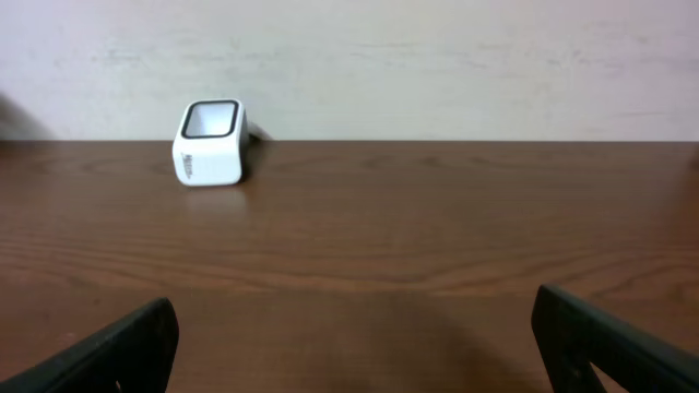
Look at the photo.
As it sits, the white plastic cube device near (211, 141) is 8.6 centimetres tall.
